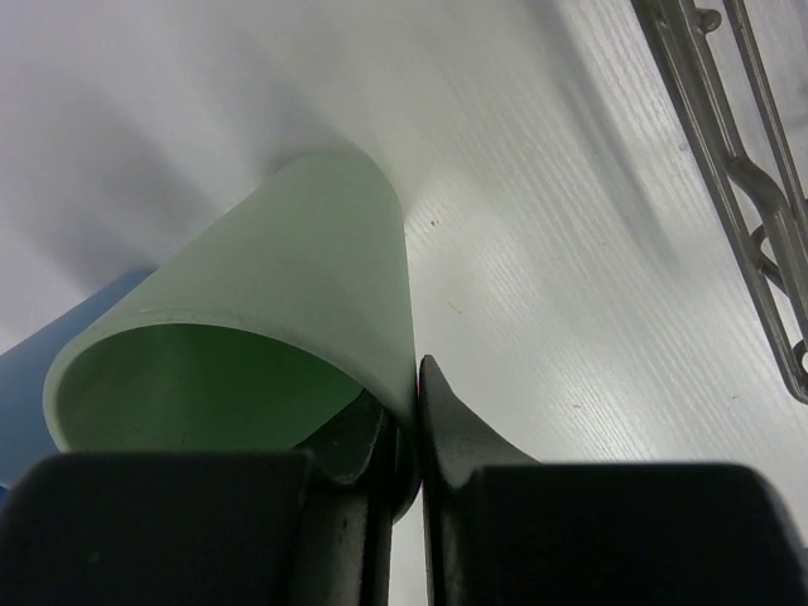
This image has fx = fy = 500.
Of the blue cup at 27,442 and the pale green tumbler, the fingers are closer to the pale green tumbler.
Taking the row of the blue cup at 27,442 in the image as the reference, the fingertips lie above it.
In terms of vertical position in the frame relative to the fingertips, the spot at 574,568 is further down.
